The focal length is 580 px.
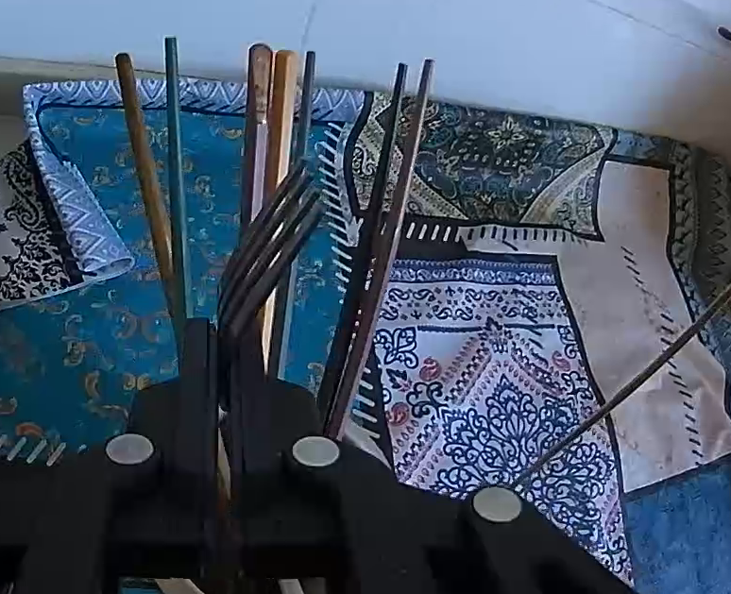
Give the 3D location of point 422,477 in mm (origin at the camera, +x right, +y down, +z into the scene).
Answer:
(35, 101, 317)

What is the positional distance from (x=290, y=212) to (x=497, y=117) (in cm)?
33.6

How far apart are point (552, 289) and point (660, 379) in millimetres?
123

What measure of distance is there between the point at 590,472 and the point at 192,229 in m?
0.305

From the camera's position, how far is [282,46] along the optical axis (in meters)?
0.351

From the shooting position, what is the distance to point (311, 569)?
7.7 cm

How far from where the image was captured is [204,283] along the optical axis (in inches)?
12.98

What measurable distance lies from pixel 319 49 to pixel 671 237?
1.269ft

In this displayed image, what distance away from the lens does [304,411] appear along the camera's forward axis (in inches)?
3.98

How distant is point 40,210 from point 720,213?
599 millimetres

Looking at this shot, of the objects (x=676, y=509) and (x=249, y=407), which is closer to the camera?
(x=249, y=407)

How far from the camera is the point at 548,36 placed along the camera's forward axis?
1.244ft

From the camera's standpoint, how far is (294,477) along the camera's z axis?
8.4 cm

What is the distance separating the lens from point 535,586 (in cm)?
6.5

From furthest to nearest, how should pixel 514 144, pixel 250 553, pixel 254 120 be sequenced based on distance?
pixel 514 144
pixel 254 120
pixel 250 553

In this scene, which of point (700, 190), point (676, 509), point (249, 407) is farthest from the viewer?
point (700, 190)

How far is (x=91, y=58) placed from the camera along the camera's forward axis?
0.325 metres

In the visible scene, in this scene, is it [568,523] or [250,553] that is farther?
[568,523]

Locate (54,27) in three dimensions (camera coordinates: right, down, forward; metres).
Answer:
(-0.193, -0.168, 0.299)

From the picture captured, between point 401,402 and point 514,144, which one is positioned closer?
point 401,402

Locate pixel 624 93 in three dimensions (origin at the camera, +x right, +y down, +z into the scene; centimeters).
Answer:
(22.9, -15.7, 43.9)

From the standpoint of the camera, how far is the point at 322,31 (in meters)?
0.347

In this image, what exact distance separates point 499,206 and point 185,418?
404 mm
